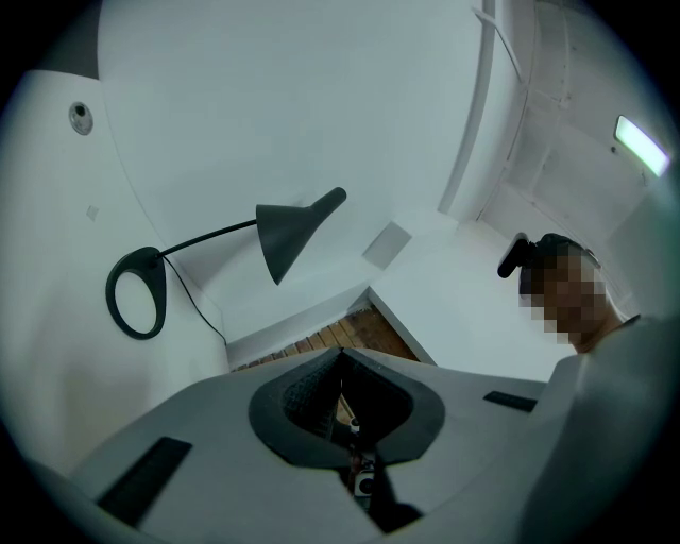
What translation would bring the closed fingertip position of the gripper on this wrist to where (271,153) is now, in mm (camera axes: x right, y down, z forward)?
(-163, -326, 199)

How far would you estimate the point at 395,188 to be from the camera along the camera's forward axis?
1.931 feet

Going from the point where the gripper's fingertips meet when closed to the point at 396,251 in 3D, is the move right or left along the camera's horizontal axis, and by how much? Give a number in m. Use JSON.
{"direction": "right", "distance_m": 0.241}

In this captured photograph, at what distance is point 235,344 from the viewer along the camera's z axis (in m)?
0.46

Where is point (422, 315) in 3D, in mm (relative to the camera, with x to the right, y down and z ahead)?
(339, 181, 591)

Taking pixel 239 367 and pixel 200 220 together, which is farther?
pixel 239 367

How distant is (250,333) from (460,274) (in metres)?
1.01

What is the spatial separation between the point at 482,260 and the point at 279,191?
120.0 centimetres

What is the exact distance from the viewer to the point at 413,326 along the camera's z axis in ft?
1.83

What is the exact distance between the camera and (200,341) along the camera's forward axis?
32.5 cm

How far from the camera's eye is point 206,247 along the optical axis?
36.3 centimetres

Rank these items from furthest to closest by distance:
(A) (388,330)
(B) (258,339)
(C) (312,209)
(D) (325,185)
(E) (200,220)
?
(A) (388,330) → (B) (258,339) → (D) (325,185) → (E) (200,220) → (C) (312,209)

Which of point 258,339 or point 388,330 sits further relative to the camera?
point 388,330

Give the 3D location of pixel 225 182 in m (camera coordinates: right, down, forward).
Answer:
(-0.260, -0.204, 0.297)

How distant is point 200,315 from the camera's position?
1.258 ft

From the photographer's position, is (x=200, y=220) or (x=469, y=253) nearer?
(x=200, y=220)

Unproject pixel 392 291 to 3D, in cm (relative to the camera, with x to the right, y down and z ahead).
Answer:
(23.4, 9.3, 66.7)

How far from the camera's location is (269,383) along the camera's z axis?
0.198 feet

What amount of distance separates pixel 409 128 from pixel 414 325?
0.72 metres

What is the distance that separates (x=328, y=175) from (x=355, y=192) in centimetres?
12.2

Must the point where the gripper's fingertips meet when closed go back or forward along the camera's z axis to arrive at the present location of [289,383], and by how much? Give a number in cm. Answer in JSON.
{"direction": "back", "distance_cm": 4.8}

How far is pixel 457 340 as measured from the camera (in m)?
0.51

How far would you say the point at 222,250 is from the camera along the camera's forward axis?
15.60 inches

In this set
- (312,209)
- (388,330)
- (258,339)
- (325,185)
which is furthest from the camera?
(388,330)

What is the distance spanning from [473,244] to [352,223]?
0.99m

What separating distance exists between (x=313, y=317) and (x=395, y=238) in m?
0.48

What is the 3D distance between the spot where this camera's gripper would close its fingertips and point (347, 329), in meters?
0.61
